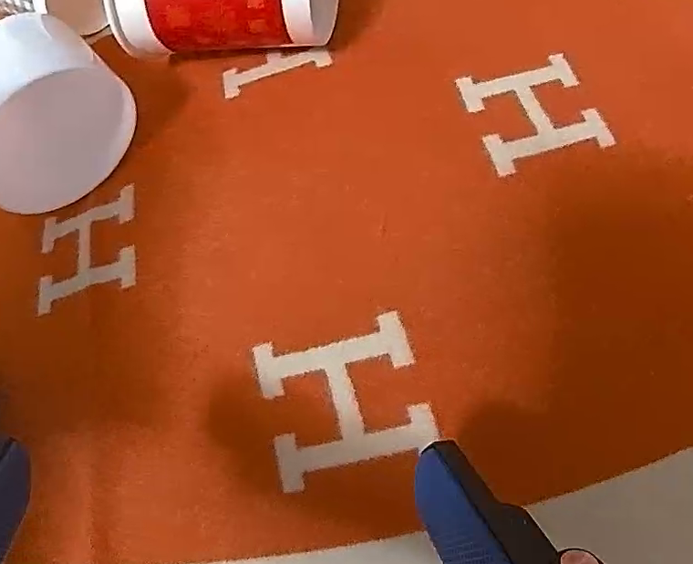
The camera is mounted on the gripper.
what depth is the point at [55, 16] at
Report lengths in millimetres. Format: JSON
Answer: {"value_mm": 206}
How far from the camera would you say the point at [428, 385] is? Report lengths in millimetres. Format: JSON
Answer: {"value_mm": 154}
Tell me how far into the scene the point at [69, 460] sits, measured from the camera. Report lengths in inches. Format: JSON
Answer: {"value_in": 6.5}
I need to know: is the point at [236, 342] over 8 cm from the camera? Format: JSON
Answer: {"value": true}
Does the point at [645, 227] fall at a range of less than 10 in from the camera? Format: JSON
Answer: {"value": true}
